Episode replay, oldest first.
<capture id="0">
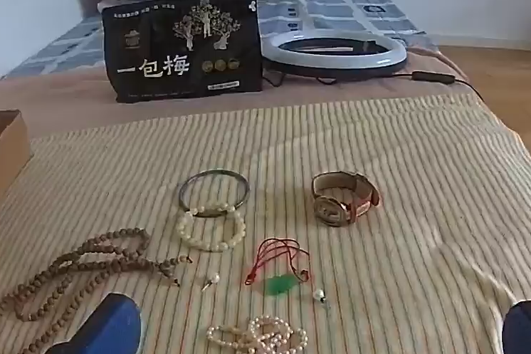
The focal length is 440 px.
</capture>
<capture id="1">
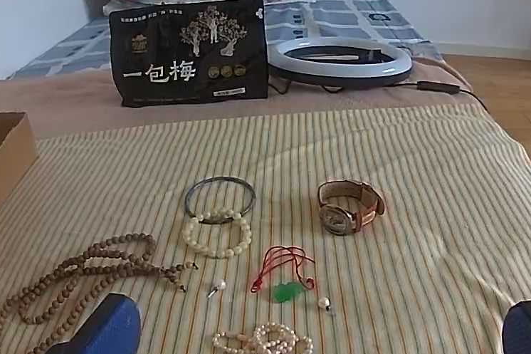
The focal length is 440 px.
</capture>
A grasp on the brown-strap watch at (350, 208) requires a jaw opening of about 6.1 centimetres.
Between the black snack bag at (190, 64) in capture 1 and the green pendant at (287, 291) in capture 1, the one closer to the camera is the green pendant.
